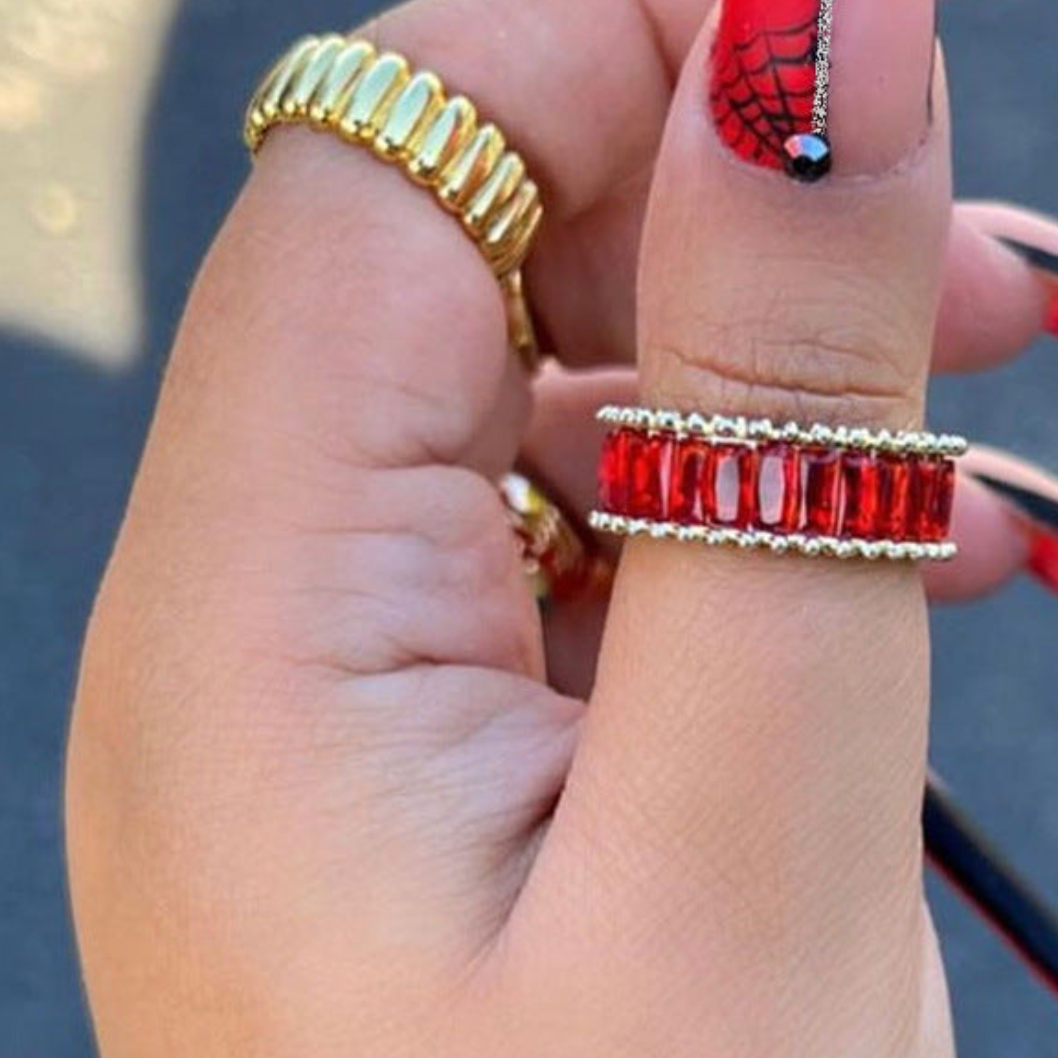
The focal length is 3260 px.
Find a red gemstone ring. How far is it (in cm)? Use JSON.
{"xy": [776, 485], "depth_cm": 18.3}
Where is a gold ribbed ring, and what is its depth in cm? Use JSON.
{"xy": [412, 146], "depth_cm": 21.9}
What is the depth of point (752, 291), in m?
0.183
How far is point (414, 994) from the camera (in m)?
0.185
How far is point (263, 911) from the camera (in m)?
0.189
